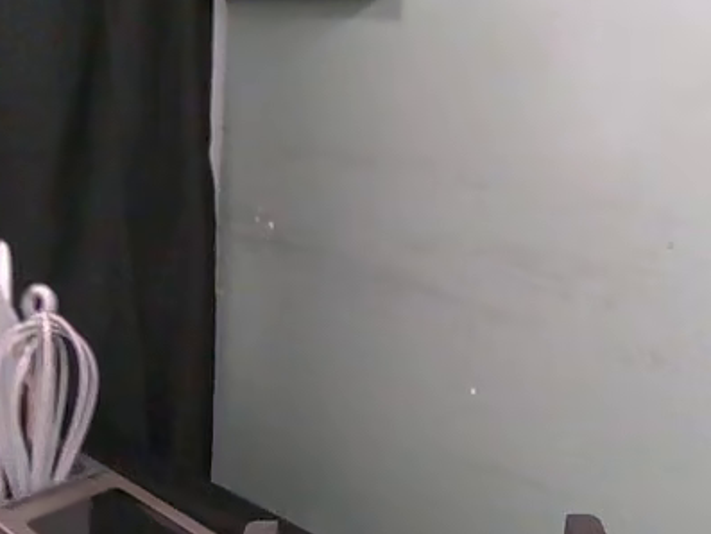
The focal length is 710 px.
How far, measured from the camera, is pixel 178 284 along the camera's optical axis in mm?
983

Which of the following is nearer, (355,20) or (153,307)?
(355,20)

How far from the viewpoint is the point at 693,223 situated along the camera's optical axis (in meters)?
0.655

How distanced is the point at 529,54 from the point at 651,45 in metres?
0.120

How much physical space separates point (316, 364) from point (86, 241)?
34.4cm

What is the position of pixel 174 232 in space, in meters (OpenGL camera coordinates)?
(-0.246, 0.047, -0.971)

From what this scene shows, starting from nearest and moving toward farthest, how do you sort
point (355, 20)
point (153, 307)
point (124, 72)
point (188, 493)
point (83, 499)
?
point (83, 499)
point (188, 493)
point (355, 20)
point (124, 72)
point (153, 307)

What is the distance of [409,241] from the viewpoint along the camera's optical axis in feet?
2.739

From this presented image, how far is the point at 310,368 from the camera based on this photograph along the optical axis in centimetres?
94.7

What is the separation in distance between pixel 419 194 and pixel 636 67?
0.880 ft

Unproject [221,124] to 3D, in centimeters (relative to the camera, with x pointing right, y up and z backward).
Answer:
(-18.4, 19.6, -97.8)

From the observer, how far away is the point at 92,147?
2.982 feet

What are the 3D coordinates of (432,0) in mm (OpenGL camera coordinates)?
(85, 291, -774)

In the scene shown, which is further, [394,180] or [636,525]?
[394,180]

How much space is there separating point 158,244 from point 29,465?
0.658 m

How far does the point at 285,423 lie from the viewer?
0.989 metres

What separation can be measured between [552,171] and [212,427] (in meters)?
0.635

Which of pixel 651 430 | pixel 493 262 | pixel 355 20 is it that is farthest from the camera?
pixel 355 20

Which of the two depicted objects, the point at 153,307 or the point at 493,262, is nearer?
the point at 493,262

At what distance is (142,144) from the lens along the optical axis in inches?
36.75

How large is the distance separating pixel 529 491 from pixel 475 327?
0.644 feet

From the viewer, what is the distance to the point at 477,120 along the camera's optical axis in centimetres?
76.5

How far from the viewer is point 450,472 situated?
84.5cm
